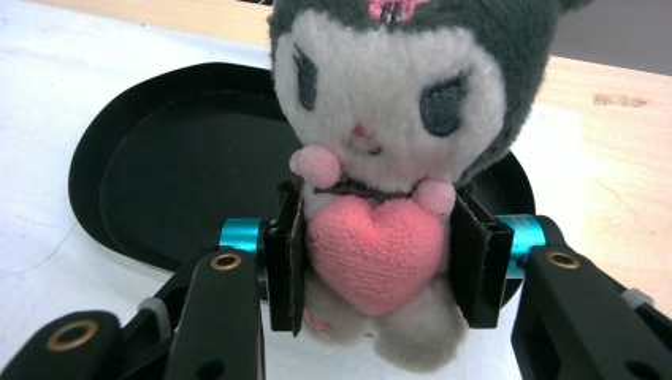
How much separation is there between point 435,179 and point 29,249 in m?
0.275

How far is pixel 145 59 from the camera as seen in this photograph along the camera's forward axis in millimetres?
308

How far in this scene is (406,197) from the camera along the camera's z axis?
0.081m

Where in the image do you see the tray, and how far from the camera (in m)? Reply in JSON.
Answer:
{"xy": [159, 173], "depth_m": 0.250}

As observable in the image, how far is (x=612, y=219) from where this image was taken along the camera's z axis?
24.2 centimetres

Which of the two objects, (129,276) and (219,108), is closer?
(129,276)

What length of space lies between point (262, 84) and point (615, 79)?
0.310 meters

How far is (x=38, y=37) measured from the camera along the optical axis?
331 millimetres

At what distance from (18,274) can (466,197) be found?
276 mm

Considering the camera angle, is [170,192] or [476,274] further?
[170,192]

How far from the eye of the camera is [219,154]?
0.840ft

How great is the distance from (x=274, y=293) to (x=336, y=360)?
0.131 meters

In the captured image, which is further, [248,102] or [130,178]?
[248,102]

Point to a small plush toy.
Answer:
(389, 119)

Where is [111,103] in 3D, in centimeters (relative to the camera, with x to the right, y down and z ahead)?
(-16.1, -6.2, 24.6)

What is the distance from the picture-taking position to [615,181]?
0.257 metres

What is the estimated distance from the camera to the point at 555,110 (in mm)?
270

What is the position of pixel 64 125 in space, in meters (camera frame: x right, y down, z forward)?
(-0.220, -0.052, 0.277)

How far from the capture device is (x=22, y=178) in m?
0.255
